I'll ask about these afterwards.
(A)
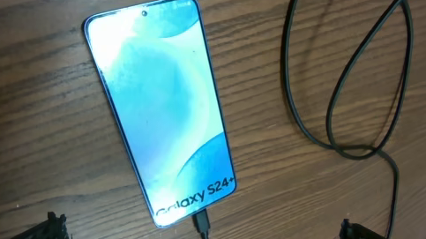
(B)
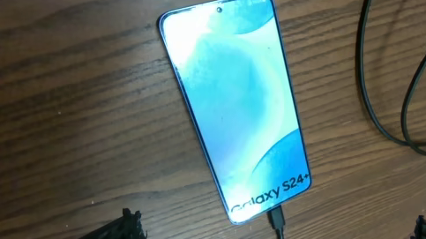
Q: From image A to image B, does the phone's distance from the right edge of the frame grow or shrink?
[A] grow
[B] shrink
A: [B] shrink
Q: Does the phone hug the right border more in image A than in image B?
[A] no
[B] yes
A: [A] no
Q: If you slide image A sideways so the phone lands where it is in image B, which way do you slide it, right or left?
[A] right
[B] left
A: [A] right
